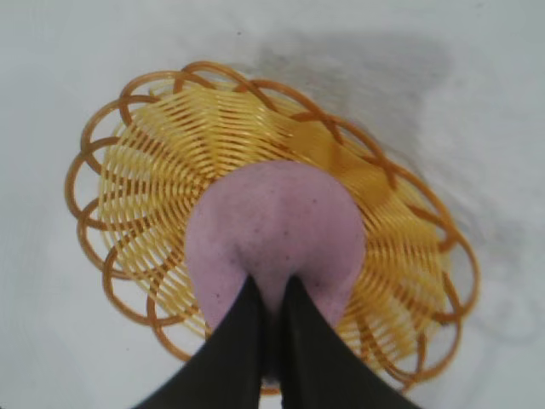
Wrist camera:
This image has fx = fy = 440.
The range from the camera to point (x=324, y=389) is 7.1cm.
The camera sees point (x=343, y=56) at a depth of 20.7cm.
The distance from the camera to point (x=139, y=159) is 21.5cm.
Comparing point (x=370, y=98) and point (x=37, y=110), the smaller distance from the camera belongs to point (x=370, y=98).
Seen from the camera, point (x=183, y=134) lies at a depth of 21.4cm.
